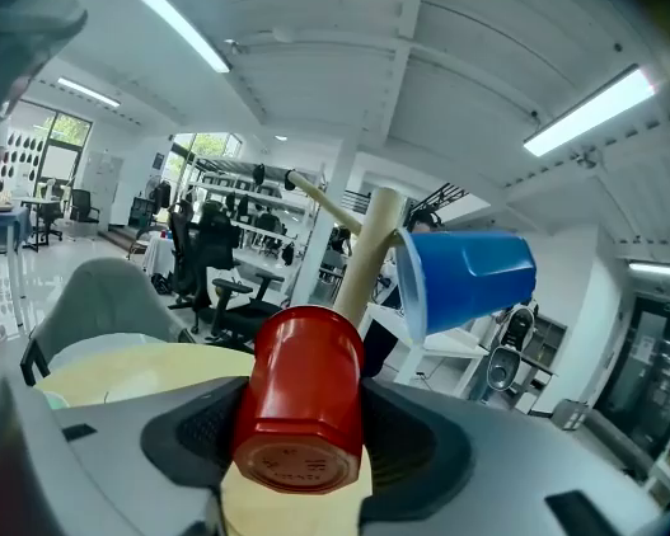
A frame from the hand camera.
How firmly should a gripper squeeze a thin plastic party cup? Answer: Gently, to avoid crushing it
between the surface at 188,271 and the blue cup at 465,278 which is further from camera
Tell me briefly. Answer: It's the surface at 188,271.
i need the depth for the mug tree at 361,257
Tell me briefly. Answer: 5 in.
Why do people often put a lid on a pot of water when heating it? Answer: A lid traps heat, so the water boils sooner.
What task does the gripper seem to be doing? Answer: Hanging cups on a wooden stand
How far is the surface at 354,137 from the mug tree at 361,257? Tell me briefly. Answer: Close to 123 in.
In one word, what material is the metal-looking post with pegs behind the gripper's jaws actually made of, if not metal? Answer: Wood
